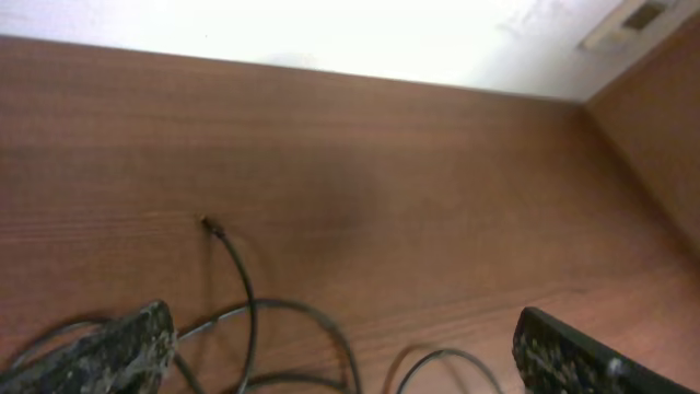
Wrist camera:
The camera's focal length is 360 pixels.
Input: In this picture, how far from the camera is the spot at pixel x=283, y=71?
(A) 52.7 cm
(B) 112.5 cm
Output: (A) 52.7 cm
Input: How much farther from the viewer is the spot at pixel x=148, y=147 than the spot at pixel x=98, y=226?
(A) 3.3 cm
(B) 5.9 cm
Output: (B) 5.9 cm
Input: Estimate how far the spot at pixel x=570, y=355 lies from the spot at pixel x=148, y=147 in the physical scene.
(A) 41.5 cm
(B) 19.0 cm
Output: (A) 41.5 cm
